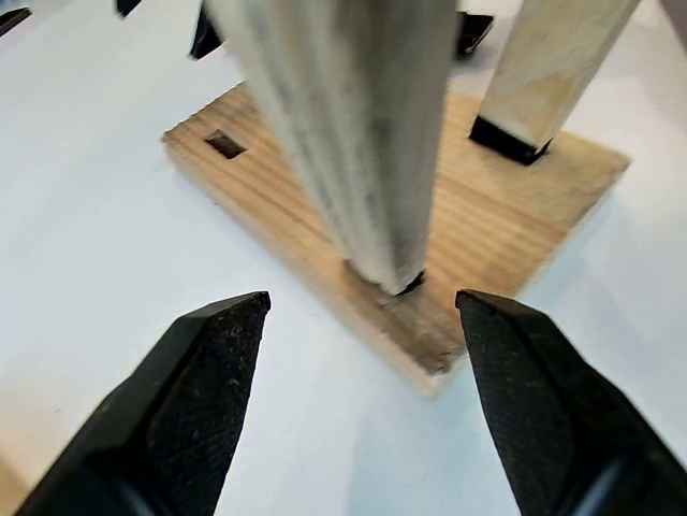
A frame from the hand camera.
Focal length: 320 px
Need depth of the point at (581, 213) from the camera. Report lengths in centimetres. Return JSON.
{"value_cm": 16.0}

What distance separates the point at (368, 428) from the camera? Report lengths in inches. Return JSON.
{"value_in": 5.4}

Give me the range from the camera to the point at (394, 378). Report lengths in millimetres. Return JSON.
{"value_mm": 145}

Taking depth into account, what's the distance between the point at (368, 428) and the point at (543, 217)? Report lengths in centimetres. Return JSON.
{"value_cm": 12.9}

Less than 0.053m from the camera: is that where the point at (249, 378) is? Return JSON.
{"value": false}

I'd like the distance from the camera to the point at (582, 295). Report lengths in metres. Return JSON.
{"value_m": 0.154}

